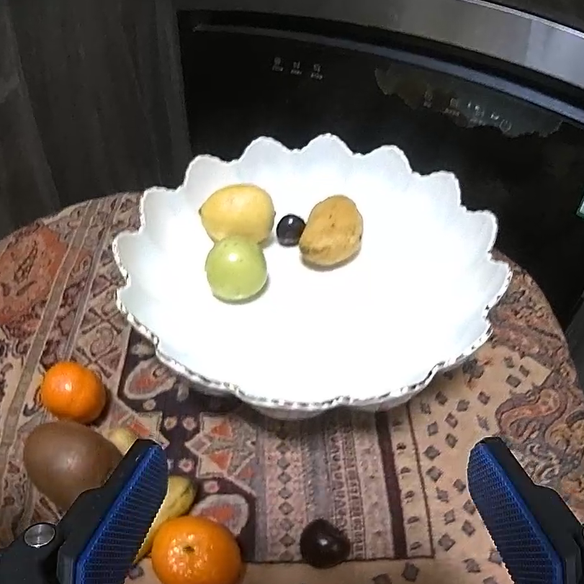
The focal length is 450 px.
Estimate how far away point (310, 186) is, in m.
0.41
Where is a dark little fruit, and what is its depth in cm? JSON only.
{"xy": [324, 544], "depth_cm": 21.5}
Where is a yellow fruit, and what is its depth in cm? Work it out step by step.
Location: (236, 209)
Edges: (199, 211), (274, 214)
Size in the image = √((274 - 199)² + (214 - 211)²) = 75 px
Actual size ≈ 6.3 cm
Distance = focal length × actual size / size in the image = 450 × 6.3 / 75 = 37.8 cm
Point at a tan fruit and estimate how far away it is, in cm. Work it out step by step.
Location: (332, 236)
Edges: (307, 221), (360, 243)
Size in the image = √((360 - 307)² + (243 - 221)²) = 57 px
Actual size ≈ 4.7 cm
Distance = focal length × actual size / size in the image = 450 × 4.7 / 57 = 37.1 cm
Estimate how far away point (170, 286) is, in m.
0.33
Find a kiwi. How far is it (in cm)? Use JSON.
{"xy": [68, 460], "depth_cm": 21.1}
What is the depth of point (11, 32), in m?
0.34
